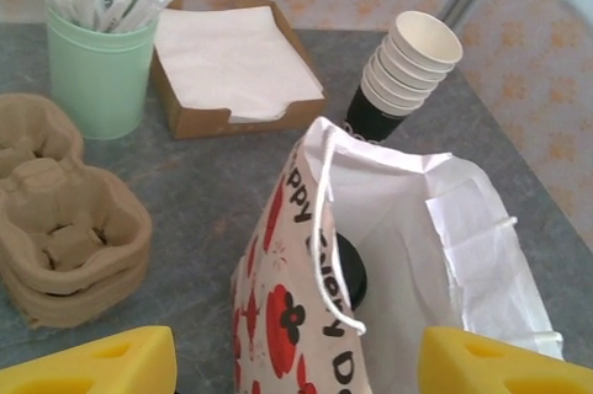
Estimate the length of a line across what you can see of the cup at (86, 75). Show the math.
Actual size ≈ 9.7 cm
Opposite edges: (50, 71), (146, 82)
Size in pixels = sqrt((146 - 50)^2 + (82 - 71)^2) = 97 px
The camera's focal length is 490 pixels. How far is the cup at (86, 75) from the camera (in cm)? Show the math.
Distance from the camera = focal length * actual size / size in pixels = 490 * 9.7 / 97 = 49.0 cm
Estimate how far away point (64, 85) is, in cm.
50.2
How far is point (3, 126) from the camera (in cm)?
44.4
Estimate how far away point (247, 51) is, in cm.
67.7
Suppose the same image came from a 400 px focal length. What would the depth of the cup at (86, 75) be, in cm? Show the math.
Distance from the camera = focal length * actual size / size in pixels = 400 * 9.7 / 97 = 40.0 cm
